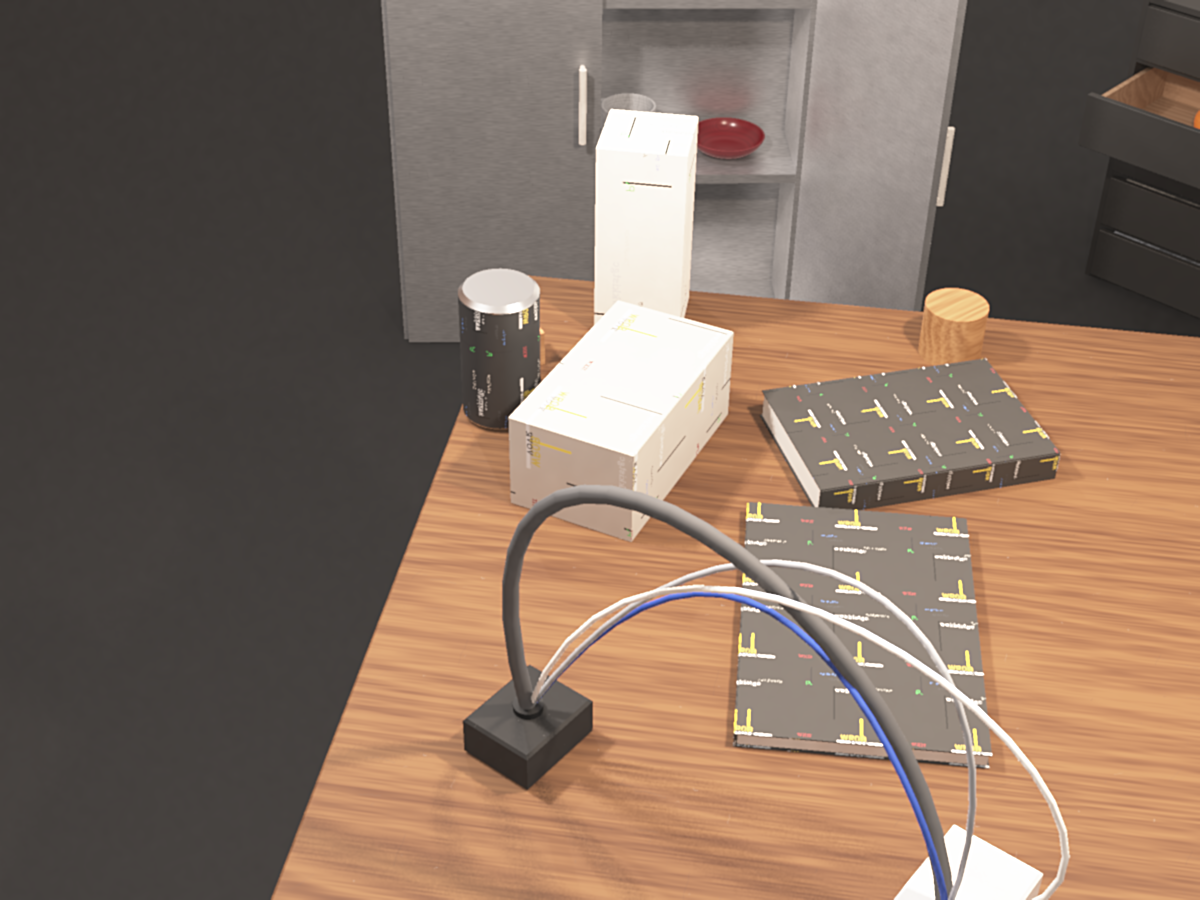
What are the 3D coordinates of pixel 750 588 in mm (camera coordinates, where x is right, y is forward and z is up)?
(110, 1228, -101)

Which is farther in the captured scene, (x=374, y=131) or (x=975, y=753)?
(x=374, y=131)

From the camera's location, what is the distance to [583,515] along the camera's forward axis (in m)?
1.29

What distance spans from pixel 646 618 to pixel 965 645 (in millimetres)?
227

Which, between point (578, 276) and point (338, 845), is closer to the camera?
point (338, 845)

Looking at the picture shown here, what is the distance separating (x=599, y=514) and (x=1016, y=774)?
36.8 centimetres

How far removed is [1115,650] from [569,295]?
0.62 metres

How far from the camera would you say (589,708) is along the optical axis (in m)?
1.11

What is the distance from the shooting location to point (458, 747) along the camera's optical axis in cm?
111.7

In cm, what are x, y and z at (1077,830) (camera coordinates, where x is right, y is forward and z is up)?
(30.3, 106.6, -24.2)

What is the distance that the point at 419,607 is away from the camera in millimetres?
1226

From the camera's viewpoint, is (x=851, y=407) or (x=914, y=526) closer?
(x=914, y=526)

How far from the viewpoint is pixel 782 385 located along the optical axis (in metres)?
1.46

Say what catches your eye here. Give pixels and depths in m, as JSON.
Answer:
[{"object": "cylinder", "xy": [953, 326], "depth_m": 1.456}, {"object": "can", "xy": [498, 344], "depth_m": 1.345}]

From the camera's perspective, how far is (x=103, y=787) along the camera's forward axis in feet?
6.74

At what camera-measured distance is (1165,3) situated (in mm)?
2725

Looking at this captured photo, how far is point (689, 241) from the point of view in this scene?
151.4 cm

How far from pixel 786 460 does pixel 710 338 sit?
4.63 inches
